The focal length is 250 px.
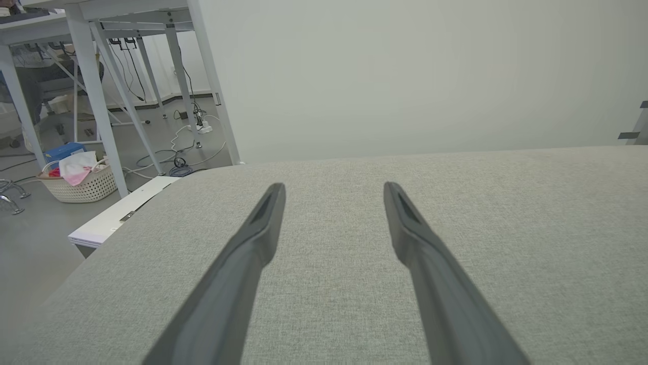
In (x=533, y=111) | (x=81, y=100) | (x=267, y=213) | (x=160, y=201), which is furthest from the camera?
(x=81, y=100)

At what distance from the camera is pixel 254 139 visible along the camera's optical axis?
0.748 meters

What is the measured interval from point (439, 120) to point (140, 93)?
2.805 m

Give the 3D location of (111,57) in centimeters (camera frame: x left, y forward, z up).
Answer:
(96.9, 107.3, 52.9)

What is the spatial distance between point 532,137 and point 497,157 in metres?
0.385

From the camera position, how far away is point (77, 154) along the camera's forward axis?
1184 mm

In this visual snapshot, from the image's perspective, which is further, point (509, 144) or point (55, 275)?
point (55, 275)

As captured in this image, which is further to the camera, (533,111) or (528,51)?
(533,111)

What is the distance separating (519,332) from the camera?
0.187 m

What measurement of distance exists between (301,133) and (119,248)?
1.659ft

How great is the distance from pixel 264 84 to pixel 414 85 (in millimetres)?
396

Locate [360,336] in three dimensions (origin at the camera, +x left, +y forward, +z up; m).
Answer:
(-0.029, 0.199, -0.134)

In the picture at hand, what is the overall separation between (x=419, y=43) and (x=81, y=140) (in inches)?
107.66

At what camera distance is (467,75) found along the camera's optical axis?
616 mm

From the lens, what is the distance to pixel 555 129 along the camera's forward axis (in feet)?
2.206

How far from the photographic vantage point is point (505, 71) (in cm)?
60.5

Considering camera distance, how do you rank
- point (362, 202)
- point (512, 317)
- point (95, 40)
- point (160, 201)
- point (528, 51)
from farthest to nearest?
point (95, 40) > point (528, 51) > point (160, 201) > point (362, 202) > point (512, 317)

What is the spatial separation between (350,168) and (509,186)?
0.785 feet

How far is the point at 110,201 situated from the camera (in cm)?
114.5

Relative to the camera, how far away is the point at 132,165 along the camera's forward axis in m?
1.494

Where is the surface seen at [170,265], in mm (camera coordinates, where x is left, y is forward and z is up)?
(179, 281, -107)

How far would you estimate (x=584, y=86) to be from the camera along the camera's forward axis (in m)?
0.609

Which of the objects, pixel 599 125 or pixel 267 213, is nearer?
pixel 267 213
